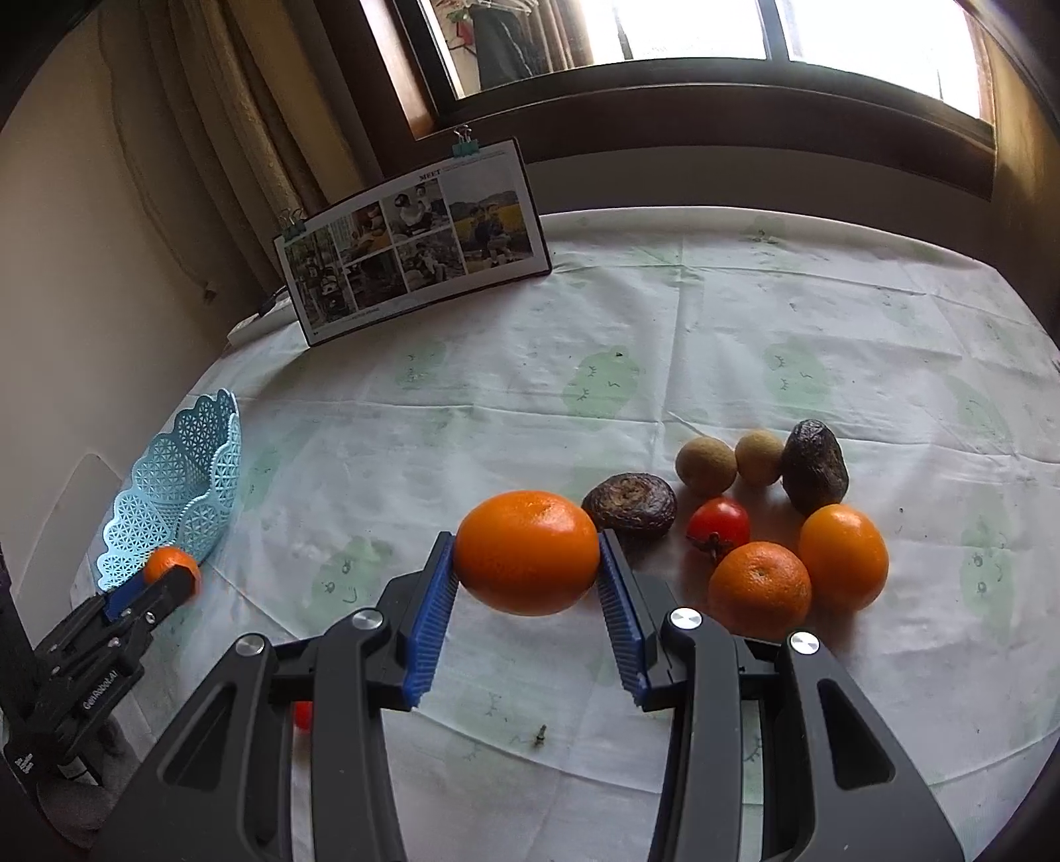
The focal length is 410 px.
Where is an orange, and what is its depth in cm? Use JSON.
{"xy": [528, 552], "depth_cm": 10.1}
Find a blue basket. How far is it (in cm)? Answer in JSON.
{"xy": [189, 510], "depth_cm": 19.4}
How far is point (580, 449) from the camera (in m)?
0.218
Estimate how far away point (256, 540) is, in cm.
23.6
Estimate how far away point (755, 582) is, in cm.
11.5
